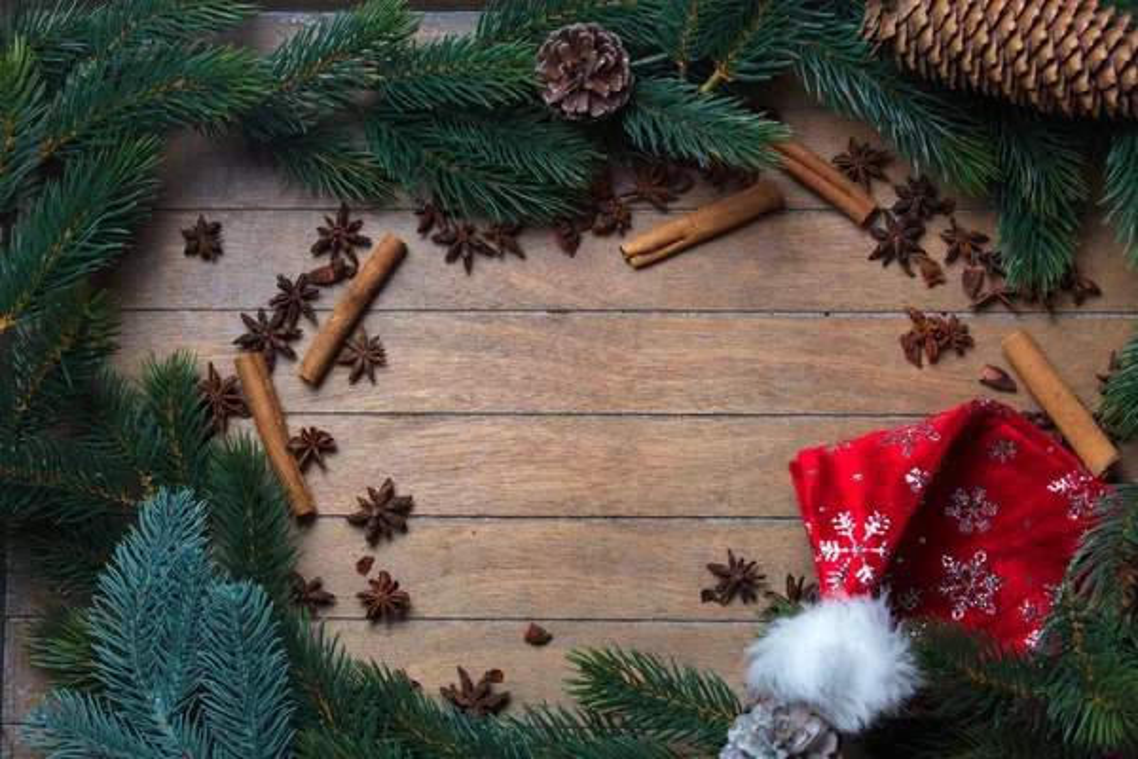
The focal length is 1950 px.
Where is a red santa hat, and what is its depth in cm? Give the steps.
Position in the image: (922, 553)
Endpoints: (755, 697), (1051, 439)
Apparent size = √((1051 - 755)² + (697 - 439)²) = 393 px
Real size ≈ 18.5 cm
Depth = focal length × real size / apparent size = 1950 × 18.5 / 393 = 91.8 cm
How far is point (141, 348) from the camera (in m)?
0.97
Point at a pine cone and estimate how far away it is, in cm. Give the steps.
Position in the image: (583, 73)
Endpoints: (554, 33), (613, 111)
Apparent size = √((613 - 554)² + (111 - 33)²) = 98 px
Real size ≈ 4.7 cm
Depth = focal length × real size / apparent size = 1950 × 4.7 / 98 = 93.5 cm
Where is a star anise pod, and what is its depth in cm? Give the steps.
Position in the image: (477, 693)
Endpoints: (439, 691), (509, 693)
Apparent size = √((509 - 439)² + (693 - 691)²) = 70 px
Real size ≈ 3.4 cm
Depth = focal length × real size / apparent size = 1950 × 3.4 / 70 = 94.7 cm
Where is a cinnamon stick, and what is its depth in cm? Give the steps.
Position in the image: (274, 429)
Endpoints: (245, 355), (306, 515)
Apparent size = √((306 - 245)² + (515 - 355)²) = 171 px
Real size ≈ 8.4 cm
Depth = focal length × real size / apparent size = 1950 × 8.4 / 171 = 95.8 cm
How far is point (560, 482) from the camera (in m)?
0.96
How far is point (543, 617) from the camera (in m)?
0.95
